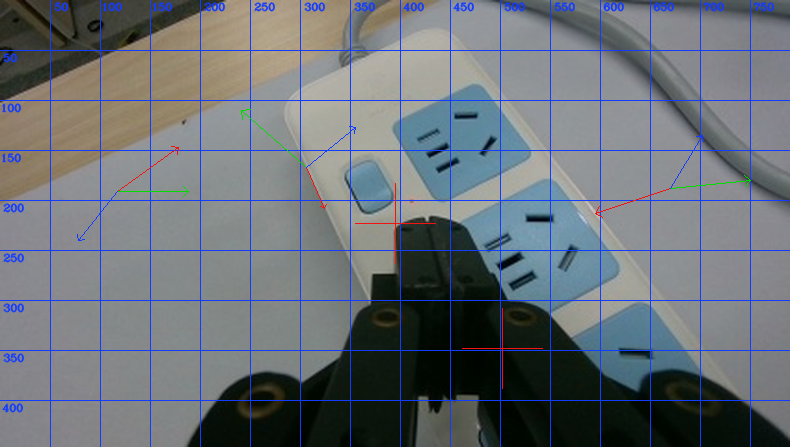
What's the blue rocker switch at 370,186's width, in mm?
12 mm.

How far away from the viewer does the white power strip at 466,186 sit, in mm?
124 mm.

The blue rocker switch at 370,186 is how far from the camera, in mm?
129 mm.

